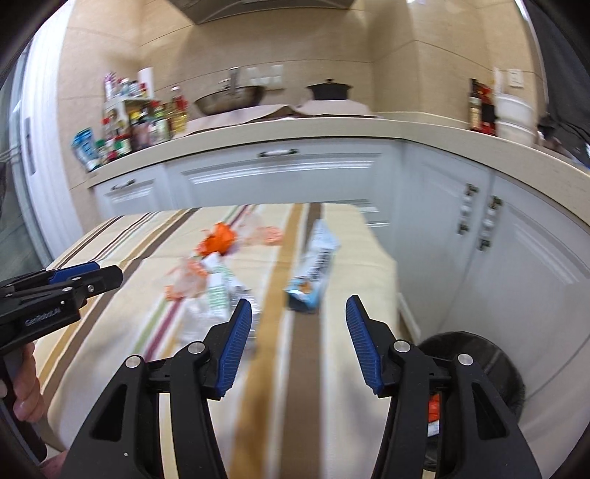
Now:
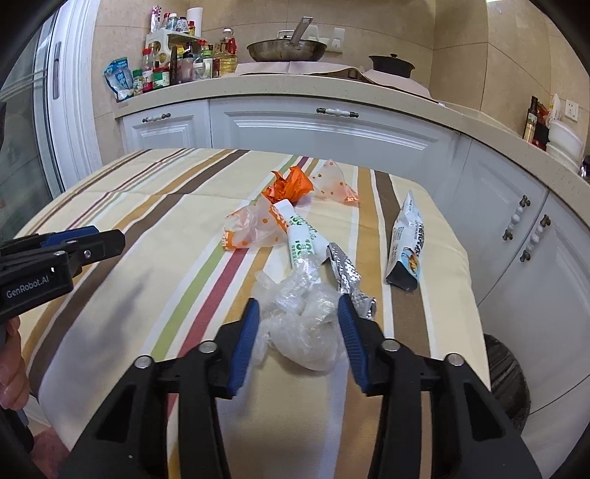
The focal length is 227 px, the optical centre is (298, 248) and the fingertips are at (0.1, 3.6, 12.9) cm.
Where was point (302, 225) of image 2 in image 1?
[220, 273]
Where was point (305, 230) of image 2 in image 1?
[221, 276]
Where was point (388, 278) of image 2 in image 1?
[289, 304]
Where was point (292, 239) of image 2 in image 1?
[208, 286]
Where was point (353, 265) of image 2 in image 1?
[258, 299]
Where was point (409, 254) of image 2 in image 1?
[300, 282]
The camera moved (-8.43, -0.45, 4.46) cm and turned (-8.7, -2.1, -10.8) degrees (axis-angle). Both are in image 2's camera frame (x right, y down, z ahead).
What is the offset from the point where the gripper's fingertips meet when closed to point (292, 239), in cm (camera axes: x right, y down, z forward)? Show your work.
In image 1: (208, 286)
Lens distortion: too large to triangulate
Depth ≈ 19.2 cm
Right of the camera = (x − centre x) × depth ÷ focal length = (292 − 298) × 19.2 ÷ 227 = -0.5 cm
Down from the camera = (y − centre y) × depth ÷ focal length = (239 − 248) × 19.2 ÷ 227 = -0.8 cm
From the fingertips = (right, down, depth) − fingertips = (-0.5, -0.8, 19.2) − (0.1, 3.6, 12.9) = (-0.6, -4.4, 6.3) cm
Between the fingers? no
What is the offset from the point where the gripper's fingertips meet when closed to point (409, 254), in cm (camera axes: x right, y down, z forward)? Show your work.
In image 1: (300, 282)
Lens distortion: too large to triangulate
Depth ≈ 17.1 cm
Right of the camera ≈ 9.2 cm
Down from the camera ≈ 0.5 cm
From the fingertips = (right, down, depth) − fingertips = (9.2, 0.5, 17.1) − (0.1, 3.6, 12.9) = (9.1, -3.1, 4.2) cm
Between the fingers? no
